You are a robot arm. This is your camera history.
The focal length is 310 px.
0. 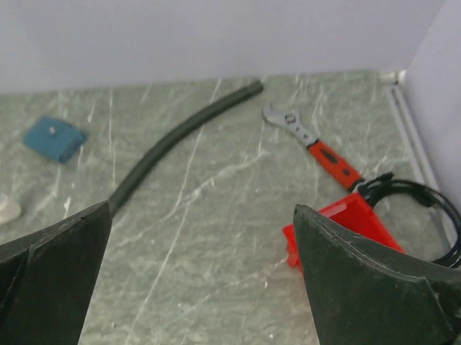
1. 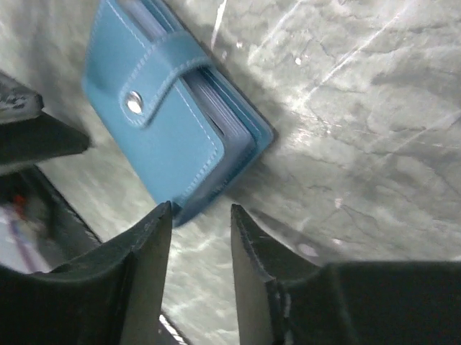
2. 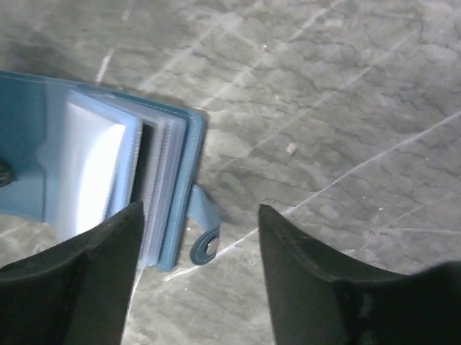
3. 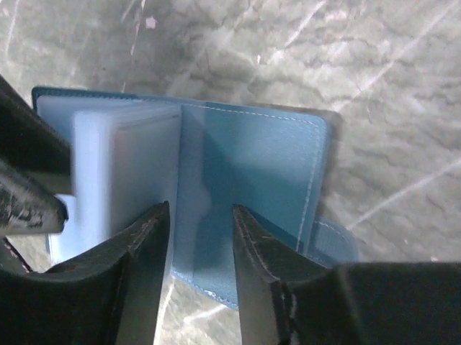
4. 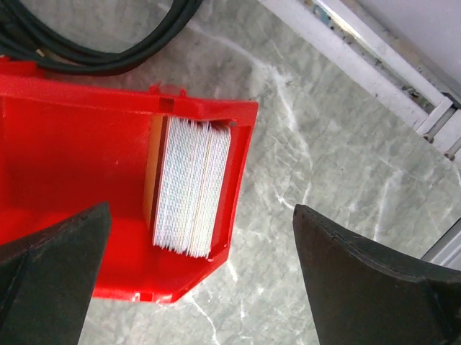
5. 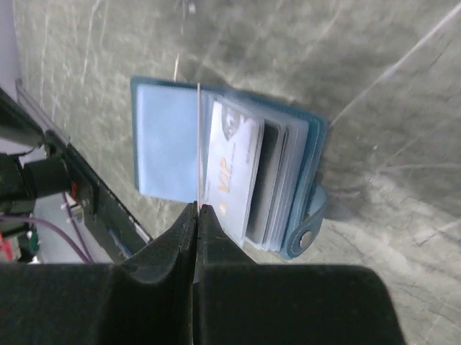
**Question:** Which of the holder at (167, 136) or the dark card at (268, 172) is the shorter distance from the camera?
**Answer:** dark card

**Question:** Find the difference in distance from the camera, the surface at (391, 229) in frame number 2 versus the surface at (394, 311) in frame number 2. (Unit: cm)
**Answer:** 12.5

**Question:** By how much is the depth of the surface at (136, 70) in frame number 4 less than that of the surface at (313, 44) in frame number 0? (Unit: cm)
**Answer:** 39.7

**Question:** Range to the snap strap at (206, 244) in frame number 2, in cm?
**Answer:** 19.4

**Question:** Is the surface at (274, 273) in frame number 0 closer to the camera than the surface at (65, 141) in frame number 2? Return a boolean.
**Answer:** false

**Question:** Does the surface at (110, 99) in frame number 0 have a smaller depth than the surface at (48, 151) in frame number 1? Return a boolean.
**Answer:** false

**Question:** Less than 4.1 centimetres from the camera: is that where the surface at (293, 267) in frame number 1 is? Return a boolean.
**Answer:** false

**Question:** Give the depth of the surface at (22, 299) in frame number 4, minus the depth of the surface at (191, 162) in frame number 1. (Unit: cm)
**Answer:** -5.7

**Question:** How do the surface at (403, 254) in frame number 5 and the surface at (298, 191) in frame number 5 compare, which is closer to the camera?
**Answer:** surface at (403, 254) in frame number 5

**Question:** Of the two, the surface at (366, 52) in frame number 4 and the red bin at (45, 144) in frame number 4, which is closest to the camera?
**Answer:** red bin at (45, 144) in frame number 4

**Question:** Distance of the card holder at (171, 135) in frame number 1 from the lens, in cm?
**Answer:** 13.9

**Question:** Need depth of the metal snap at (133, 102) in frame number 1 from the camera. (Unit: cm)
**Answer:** 14.6

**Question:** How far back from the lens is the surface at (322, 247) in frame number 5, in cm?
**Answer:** 20.6

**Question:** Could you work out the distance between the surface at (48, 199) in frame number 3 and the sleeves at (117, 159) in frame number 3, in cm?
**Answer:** 2.8

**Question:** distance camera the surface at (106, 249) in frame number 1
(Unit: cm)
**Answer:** 8.7

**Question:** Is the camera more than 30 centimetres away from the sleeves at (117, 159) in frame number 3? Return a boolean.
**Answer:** false

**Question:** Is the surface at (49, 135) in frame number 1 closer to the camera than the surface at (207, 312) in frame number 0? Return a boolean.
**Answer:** true

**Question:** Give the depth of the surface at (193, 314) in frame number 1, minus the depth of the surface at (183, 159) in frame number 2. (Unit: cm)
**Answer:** 3.6

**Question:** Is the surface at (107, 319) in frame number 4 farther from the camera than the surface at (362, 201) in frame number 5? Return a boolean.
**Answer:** true

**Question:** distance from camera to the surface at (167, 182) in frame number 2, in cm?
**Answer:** 18.0

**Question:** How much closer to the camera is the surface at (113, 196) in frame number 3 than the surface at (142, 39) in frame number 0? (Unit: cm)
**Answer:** 46.6

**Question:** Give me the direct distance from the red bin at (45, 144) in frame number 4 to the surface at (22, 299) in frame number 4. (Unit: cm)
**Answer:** 16.7

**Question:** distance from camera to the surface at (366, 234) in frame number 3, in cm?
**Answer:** 12.8

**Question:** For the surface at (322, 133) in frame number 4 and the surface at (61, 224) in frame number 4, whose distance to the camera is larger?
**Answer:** surface at (322, 133) in frame number 4

